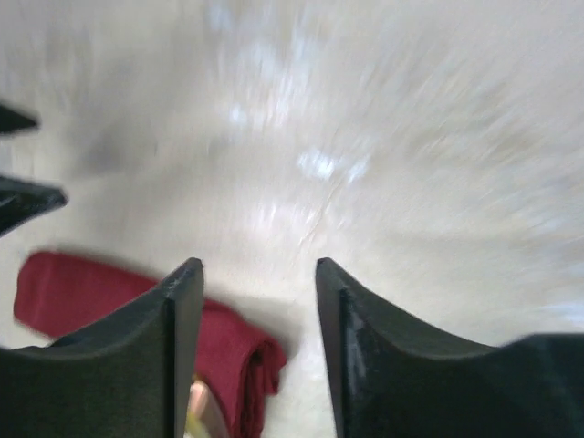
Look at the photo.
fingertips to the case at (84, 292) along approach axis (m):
0.080
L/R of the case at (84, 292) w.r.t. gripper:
left
